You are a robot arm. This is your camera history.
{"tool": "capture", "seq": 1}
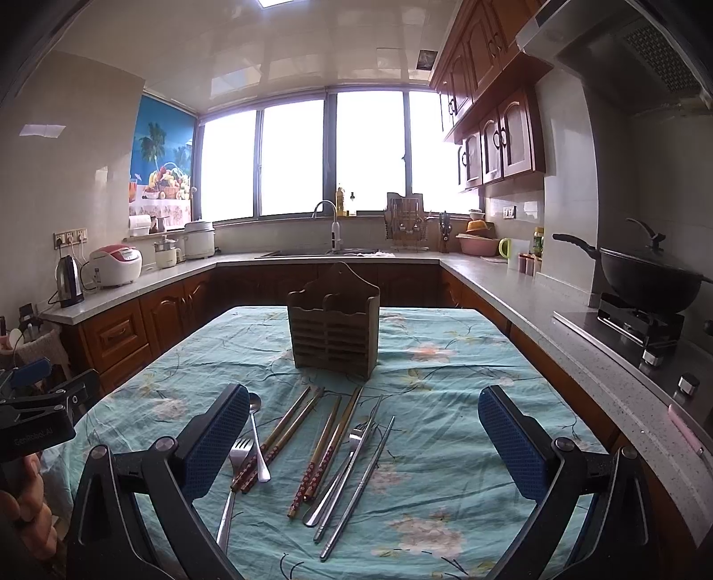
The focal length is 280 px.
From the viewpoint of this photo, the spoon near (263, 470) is 242 mm away.
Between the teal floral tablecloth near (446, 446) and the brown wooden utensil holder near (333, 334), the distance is 242 mm.
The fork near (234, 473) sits 233 mm from the camera.
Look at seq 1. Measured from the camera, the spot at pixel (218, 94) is 1627 mm away.
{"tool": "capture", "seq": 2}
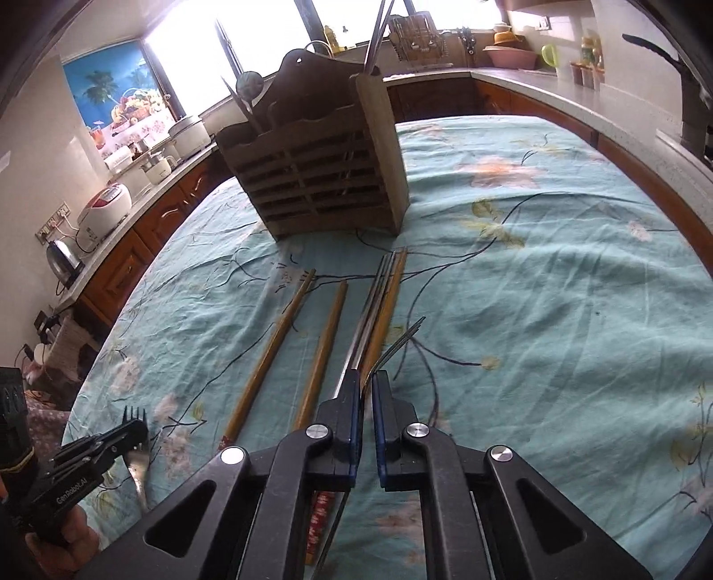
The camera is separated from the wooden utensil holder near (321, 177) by 200 mm.
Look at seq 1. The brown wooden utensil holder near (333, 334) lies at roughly 434 mm from the camera.
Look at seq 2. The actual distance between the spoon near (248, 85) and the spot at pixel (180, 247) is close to 289 mm.
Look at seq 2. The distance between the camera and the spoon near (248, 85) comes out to 191 mm.
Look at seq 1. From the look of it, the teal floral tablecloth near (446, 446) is 282 mm from the camera.
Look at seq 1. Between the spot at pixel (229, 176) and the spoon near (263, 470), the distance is 2521 mm.
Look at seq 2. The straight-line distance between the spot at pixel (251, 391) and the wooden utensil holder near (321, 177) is 166 mm.
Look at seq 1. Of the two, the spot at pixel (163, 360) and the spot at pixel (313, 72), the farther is the spot at pixel (313, 72).
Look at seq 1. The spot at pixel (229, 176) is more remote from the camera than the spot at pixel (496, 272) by 1004 mm.
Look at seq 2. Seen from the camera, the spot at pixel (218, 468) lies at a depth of 53 mm.
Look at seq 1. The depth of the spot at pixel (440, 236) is 1845 mm.
